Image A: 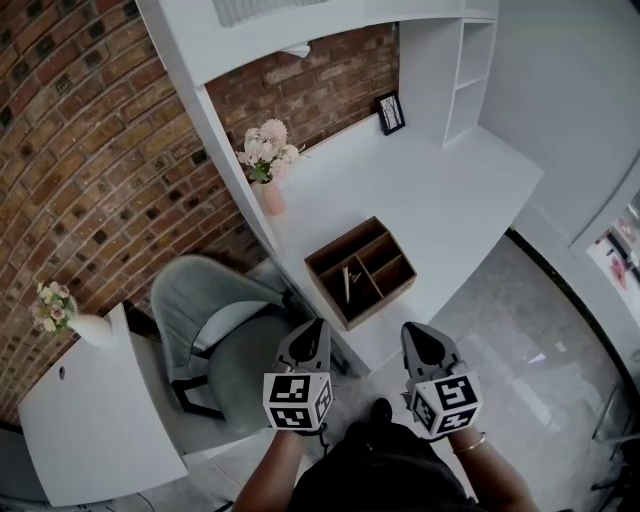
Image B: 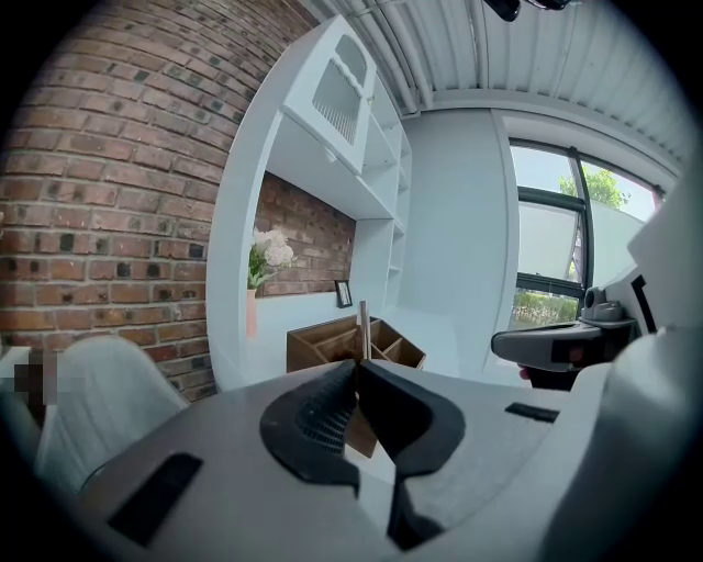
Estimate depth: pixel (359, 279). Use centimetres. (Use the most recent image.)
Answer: 92.1 cm.
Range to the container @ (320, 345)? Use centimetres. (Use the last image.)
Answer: 20.5 cm.
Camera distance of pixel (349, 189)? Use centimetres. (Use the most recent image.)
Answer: 56.2 cm.
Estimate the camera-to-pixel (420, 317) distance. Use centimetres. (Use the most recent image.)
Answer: 88.2 cm.
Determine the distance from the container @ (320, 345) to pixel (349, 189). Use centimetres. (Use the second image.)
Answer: 55.1 cm.
